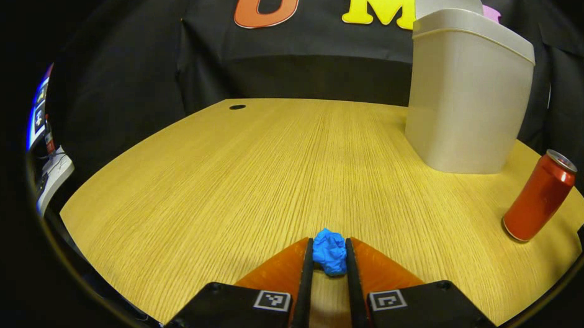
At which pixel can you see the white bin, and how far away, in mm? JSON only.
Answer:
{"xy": [467, 93], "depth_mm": 164}

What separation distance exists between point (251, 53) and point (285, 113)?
33.4 cm

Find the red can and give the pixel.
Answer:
[538, 196]

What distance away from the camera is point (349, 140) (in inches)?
13.19

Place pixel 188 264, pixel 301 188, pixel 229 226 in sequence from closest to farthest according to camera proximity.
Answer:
pixel 188 264, pixel 229 226, pixel 301 188

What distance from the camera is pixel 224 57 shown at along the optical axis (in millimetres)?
612

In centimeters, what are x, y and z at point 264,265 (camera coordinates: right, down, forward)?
(-1.9, 6.7, 10.3)

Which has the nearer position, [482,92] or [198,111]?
[482,92]

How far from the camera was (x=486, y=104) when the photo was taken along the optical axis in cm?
16.0

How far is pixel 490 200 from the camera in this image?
160mm

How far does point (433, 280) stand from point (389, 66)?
2.121 ft

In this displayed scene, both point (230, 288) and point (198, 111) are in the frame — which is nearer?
point (230, 288)

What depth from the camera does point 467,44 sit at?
0.124 meters

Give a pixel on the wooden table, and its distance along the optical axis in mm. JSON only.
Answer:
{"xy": [259, 168], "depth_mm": 272}

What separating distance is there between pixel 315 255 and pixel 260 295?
62 mm

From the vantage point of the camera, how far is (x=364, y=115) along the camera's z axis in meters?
0.470

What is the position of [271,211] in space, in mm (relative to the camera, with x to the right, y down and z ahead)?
(-22, 54, 198)

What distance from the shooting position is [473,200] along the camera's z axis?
0.555 feet

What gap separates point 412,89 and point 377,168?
0.197m

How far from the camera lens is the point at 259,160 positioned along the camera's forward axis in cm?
28.8
